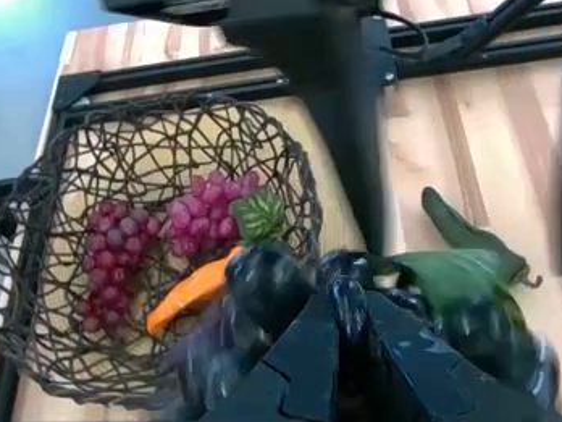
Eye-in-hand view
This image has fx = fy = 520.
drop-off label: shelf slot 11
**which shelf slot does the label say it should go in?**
it should go in shelf slot 11.

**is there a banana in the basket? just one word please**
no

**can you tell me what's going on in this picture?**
a dark robot gripper is over a wooden table, next to a woven wire basket with fake fruit and veg in it and a green pepper off to the side.

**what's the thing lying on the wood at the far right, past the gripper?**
a green pepper

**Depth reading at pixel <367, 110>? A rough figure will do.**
~14 centimeters

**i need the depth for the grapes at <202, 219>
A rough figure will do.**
~52 centimeters

